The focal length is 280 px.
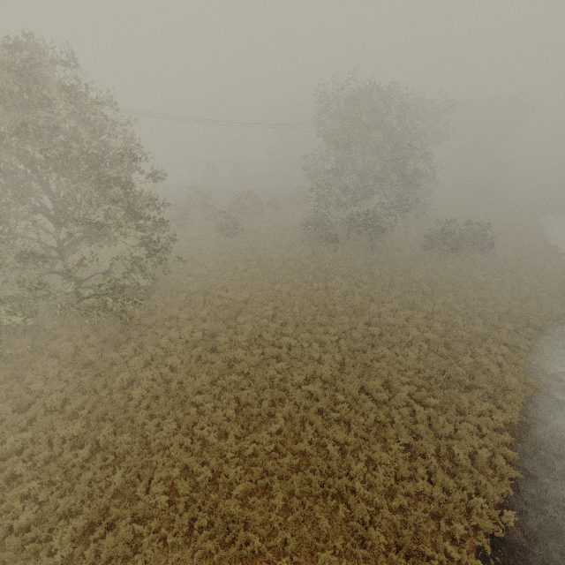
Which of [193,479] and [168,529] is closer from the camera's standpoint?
[168,529]

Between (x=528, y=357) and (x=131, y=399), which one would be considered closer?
(x=131, y=399)

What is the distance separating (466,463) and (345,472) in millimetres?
4833

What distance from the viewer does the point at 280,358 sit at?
15781mm

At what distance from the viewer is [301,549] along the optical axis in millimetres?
8820

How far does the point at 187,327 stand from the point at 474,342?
57.4ft

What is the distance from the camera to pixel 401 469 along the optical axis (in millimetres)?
10594

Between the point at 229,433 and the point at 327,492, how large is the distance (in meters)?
4.39

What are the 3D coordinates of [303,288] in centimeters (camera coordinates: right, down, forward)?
(162, 45, 2208)

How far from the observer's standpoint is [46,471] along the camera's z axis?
1013 cm

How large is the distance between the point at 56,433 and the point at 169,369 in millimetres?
4884

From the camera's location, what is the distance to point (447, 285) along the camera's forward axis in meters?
23.5

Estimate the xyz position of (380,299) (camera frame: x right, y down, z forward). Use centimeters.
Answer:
(725, 128, 2098)

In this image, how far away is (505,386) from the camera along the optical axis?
14.7 meters

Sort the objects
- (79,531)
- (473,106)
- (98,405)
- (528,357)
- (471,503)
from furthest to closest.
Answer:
(473,106) → (528,357) → (98,405) → (471,503) → (79,531)

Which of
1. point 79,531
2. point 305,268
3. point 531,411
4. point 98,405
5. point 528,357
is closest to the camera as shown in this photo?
point 79,531

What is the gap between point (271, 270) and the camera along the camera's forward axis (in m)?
24.1

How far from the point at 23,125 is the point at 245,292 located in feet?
46.4

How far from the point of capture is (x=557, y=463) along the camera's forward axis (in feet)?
38.2
